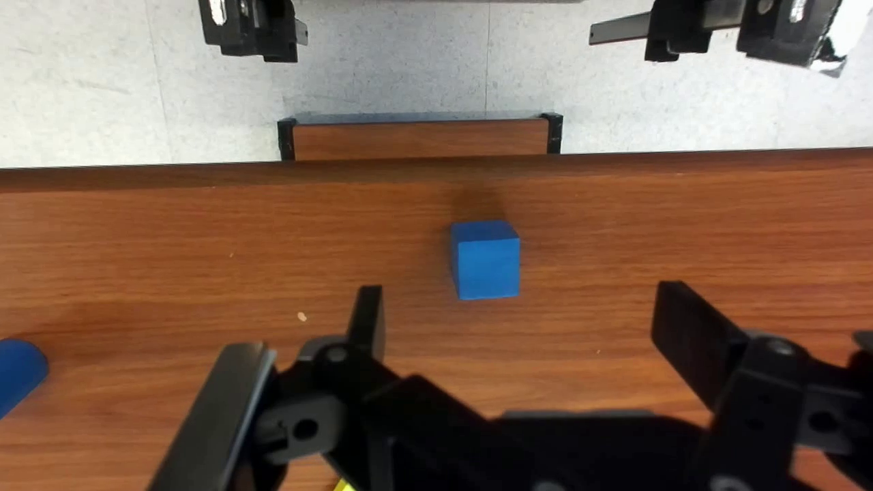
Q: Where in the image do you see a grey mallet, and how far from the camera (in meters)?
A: This image doesn't seem to have a grey mallet in it.
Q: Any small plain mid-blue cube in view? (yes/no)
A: yes
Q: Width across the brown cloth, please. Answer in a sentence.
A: There isn't a brown cloth in this view.
